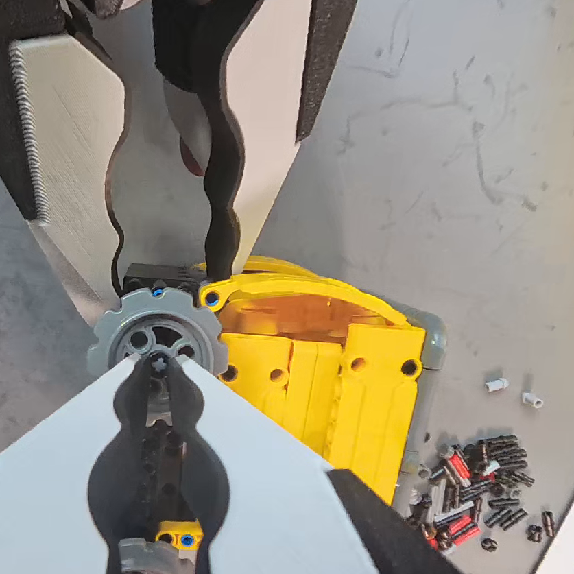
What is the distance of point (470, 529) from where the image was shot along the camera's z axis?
12.84 inches

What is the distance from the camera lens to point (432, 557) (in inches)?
3.09

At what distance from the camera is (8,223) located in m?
0.222

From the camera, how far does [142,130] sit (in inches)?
9.27

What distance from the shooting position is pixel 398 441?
0.186m

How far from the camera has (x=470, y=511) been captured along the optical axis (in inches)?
12.78

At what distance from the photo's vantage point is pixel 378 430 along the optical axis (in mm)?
184
